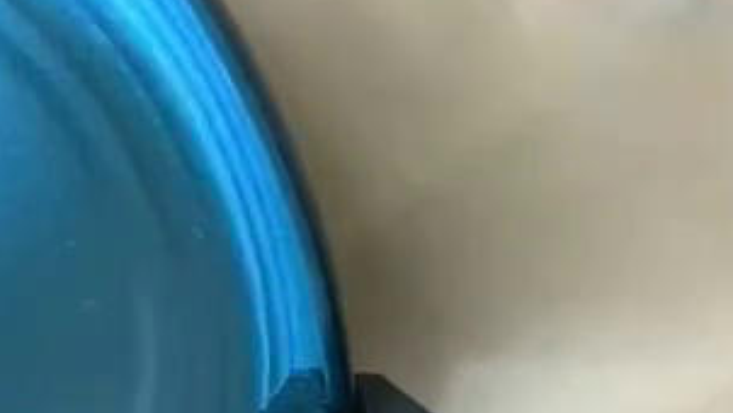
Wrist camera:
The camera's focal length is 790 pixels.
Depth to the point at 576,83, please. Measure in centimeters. 10 cm.
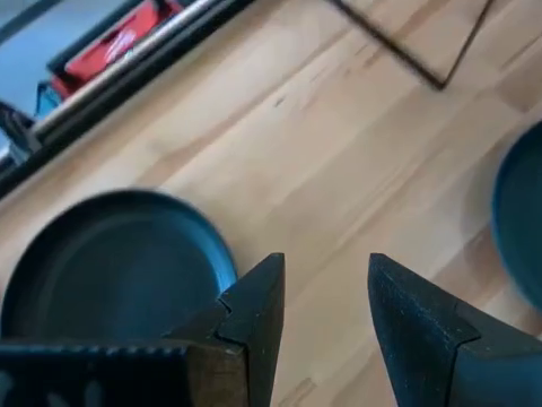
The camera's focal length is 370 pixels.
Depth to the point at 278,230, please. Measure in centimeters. 32 cm.
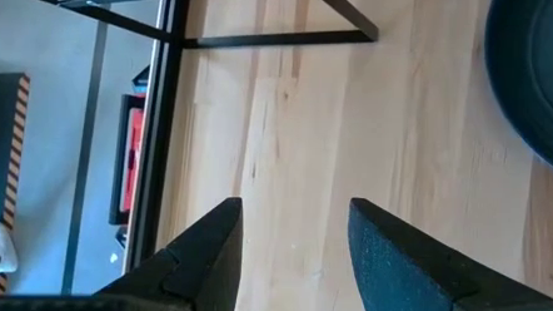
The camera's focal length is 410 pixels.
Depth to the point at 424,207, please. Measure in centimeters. 30 cm.
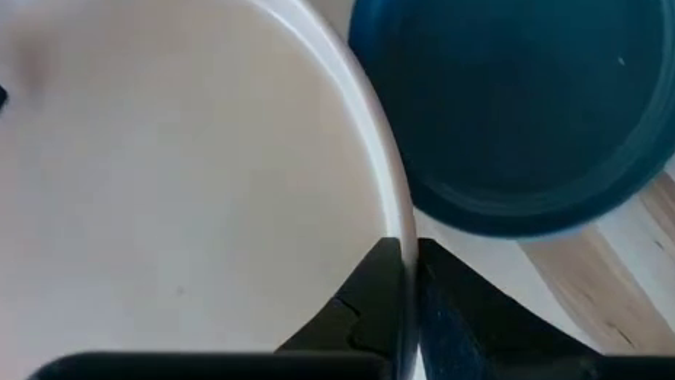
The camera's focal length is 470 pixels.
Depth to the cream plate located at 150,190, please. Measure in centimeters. 15 cm.
